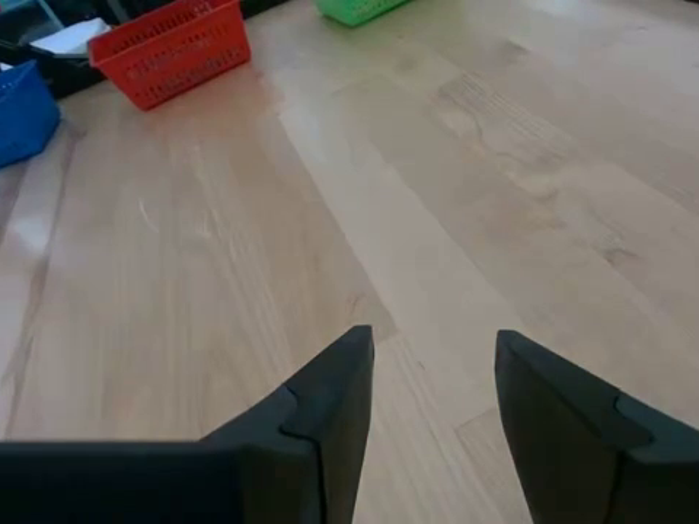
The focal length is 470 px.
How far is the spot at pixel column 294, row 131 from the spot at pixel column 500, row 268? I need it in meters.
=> Approximately 0.213 meters.
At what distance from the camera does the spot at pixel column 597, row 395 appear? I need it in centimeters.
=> It's roughly 7.0 centimeters from the lens.
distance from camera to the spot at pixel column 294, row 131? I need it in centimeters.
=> Depth: 36.4 centimeters.
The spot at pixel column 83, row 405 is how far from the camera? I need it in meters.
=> Somewhere near 0.239 meters.
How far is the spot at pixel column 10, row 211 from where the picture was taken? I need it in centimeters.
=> It's about 42.4 centimeters away.
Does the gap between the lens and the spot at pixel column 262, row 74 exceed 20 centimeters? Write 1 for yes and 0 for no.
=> 1
